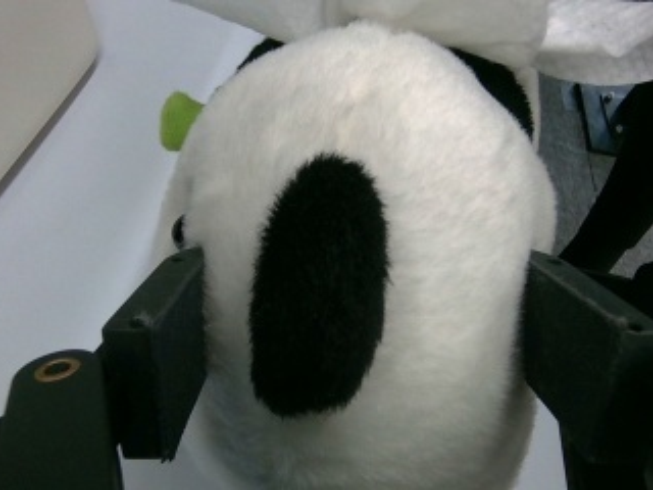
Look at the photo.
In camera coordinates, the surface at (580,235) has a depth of 50.7cm.
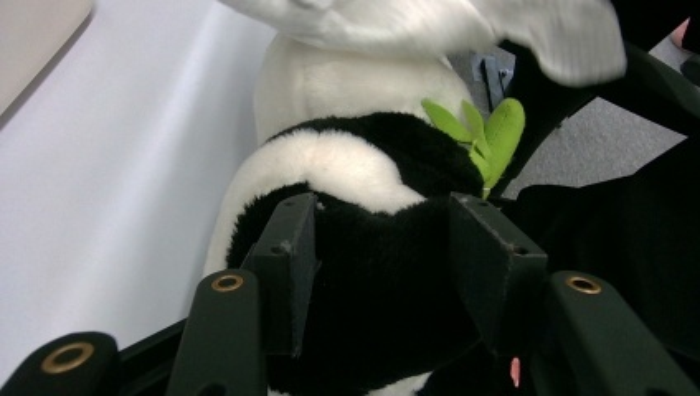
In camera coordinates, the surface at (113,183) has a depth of 23.4cm.
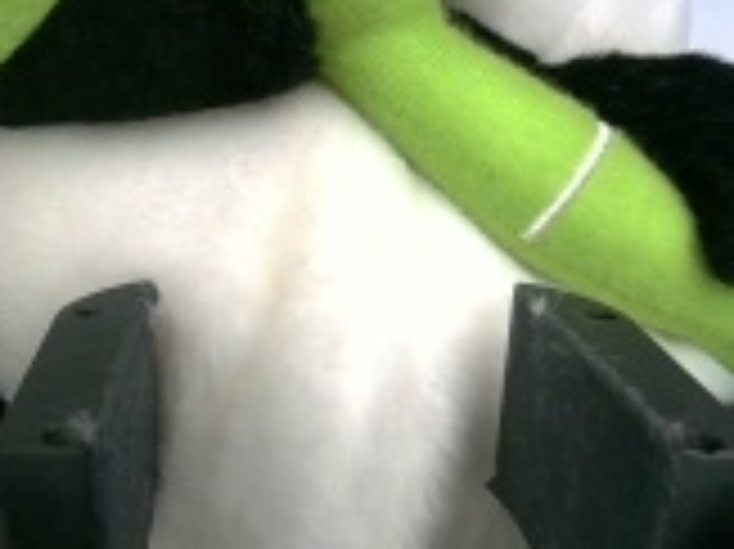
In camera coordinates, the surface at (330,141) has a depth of 10.1cm.
